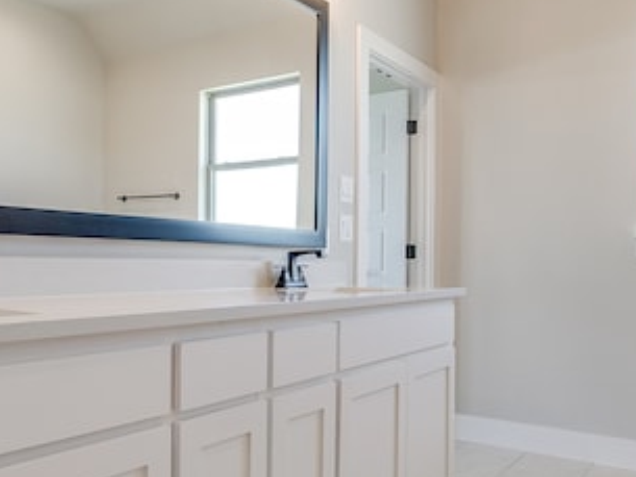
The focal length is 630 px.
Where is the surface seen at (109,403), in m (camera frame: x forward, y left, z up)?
(1.03, 0.36, -0.28)

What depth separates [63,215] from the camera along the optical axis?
153 centimetres

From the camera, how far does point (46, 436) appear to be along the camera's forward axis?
920mm

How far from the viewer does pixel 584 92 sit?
11.0 ft

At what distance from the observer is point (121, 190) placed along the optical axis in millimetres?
1718

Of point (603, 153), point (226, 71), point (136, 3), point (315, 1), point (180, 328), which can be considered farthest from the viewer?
point (603, 153)

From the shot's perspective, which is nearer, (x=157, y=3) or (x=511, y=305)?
(x=157, y=3)

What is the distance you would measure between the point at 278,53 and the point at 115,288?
3.84 feet

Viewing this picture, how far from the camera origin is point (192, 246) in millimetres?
1967

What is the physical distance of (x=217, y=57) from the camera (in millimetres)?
2122

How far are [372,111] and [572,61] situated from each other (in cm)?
104

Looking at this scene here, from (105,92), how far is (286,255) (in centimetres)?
96

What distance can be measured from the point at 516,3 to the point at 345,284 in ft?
6.17

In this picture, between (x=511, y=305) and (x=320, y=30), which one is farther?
(x=511, y=305)

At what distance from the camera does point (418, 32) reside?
11.5ft

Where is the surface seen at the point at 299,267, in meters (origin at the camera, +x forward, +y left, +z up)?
(2.41, 0.08, -0.11)

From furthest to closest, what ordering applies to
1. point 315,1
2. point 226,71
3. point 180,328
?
point 315,1
point 226,71
point 180,328

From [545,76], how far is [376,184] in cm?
101

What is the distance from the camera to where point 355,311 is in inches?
69.9

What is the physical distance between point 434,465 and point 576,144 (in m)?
1.89

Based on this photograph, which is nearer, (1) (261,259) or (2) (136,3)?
(2) (136,3)

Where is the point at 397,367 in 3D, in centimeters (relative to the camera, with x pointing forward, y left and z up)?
(198, -23, -40)

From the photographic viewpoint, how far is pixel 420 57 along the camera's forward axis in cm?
353
